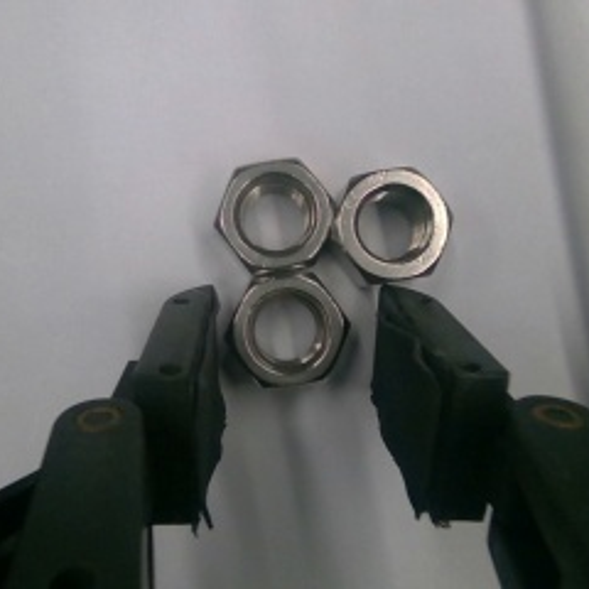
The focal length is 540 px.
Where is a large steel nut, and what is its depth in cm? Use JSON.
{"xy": [398, 187], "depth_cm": 10.3}
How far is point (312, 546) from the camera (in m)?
0.111
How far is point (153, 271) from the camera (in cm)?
11.1
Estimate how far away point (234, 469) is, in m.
0.111
